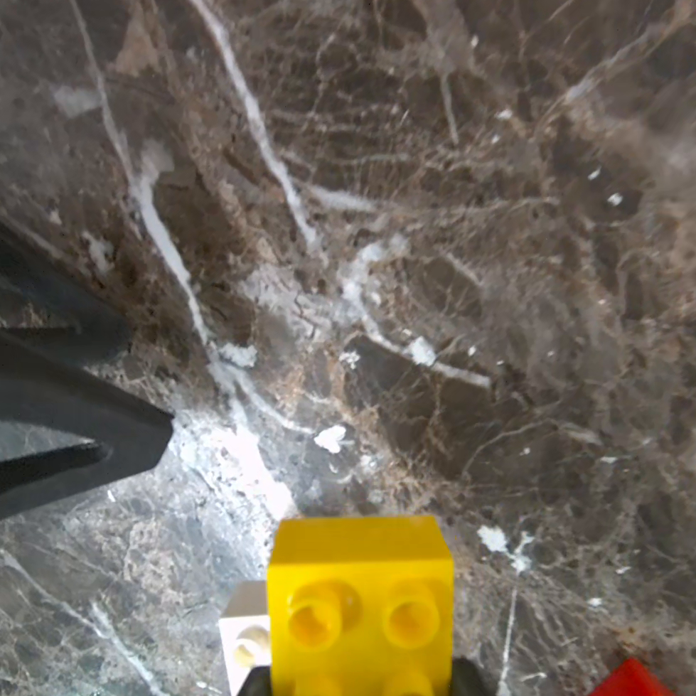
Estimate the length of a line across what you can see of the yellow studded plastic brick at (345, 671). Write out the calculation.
Real span: about 3.1 cm
Edges: (271, 673), (450, 670)
Apparent span = sqrt((450 - 271)^2 + (673 - 670)^2) = 179 px
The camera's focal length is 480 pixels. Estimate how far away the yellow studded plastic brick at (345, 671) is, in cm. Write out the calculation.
Distance = focal length * real span / apparent span = 480 * 3.1 / 179 = 8.3 cm
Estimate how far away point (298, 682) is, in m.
0.08
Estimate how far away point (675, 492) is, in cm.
15.6
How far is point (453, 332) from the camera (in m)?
0.15
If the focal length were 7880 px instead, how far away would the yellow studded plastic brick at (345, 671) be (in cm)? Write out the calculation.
Distance = focal length * real span / apparent span = 7880 * 3.1 / 179 = 136.5 cm
